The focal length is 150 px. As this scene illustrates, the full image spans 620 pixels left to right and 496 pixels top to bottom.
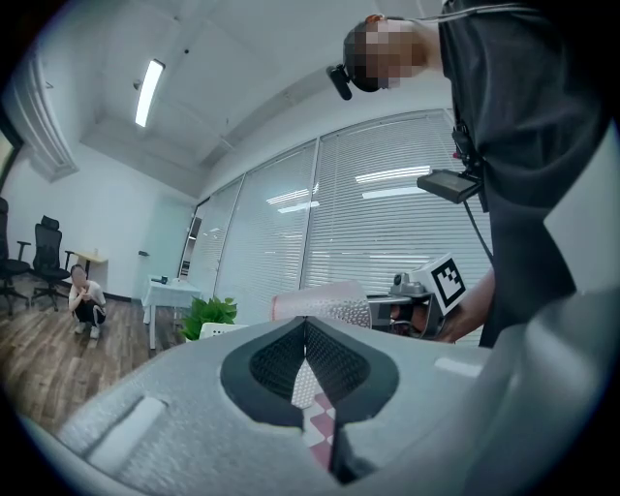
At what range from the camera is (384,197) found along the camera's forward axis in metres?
0.75

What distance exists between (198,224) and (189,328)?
3208 millimetres

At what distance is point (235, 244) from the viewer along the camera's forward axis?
1.39m

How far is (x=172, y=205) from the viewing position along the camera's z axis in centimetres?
240.8

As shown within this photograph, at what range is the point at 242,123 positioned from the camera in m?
2.02

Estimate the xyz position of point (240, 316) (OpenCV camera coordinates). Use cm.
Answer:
(-54.3, 58.4, 108.1)

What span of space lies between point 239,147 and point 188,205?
1737 mm

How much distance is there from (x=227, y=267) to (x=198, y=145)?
9.711 feet

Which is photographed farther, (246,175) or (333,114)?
(246,175)

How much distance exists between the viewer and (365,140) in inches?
36.21

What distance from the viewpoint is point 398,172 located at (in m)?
0.74

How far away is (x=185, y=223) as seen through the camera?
266.6 centimetres

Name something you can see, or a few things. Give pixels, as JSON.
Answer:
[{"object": "cup", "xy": [325, 302]}]

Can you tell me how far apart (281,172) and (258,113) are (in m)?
1.64

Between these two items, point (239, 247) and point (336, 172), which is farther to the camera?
point (239, 247)

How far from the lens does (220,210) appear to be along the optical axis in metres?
1.89

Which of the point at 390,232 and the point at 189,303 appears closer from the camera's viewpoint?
the point at 390,232

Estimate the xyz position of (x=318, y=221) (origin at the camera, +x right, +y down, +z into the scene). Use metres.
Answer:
(0.077, -0.160, 0.943)
